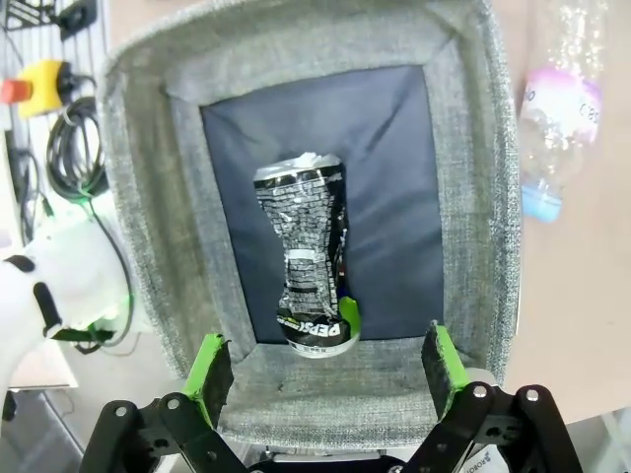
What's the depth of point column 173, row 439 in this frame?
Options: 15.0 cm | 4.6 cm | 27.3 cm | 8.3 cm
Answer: 8.3 cm
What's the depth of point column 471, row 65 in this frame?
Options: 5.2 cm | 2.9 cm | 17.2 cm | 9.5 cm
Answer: 17.2 cm
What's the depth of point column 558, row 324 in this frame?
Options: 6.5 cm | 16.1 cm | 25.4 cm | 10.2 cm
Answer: 25.4 cm
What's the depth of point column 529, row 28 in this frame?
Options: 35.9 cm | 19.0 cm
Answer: 19.0 cm
